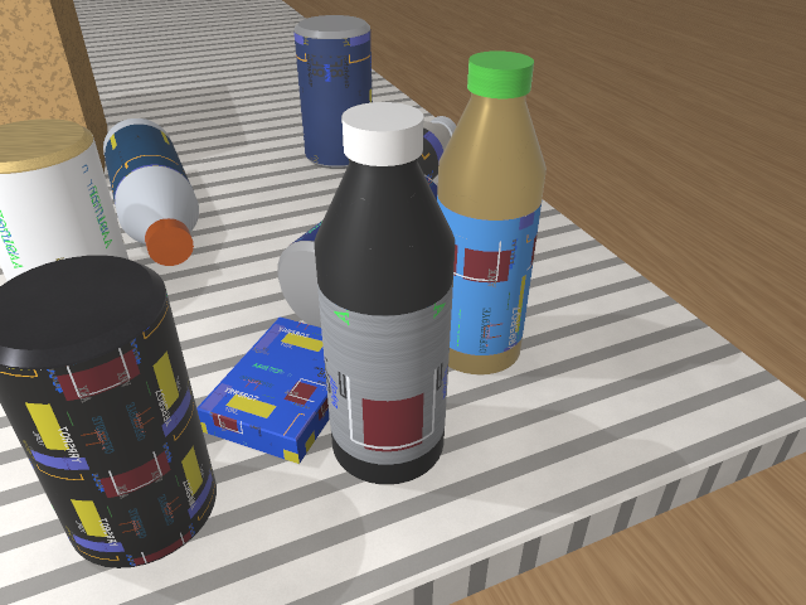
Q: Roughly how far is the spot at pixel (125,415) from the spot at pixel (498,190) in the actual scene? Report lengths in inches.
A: 7.5
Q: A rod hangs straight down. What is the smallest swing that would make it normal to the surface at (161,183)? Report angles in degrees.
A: 27
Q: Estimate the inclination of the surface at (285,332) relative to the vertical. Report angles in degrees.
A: 90
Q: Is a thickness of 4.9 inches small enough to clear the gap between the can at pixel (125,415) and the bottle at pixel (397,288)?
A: Nope
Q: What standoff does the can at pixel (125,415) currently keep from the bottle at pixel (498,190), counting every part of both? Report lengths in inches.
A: 5.7
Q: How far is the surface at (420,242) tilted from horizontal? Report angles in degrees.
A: 65
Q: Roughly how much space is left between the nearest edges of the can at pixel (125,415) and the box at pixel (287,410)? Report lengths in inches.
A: 0.6
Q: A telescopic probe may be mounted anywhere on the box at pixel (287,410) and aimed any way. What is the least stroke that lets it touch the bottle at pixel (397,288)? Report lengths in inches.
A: 0.2
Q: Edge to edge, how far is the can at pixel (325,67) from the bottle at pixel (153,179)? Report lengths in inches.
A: 4.6
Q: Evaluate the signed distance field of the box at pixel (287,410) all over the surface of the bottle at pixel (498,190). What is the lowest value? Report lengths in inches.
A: 1.6
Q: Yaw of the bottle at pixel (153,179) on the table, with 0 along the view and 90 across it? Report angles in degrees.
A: 25
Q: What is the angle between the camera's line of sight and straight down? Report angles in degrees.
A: 54
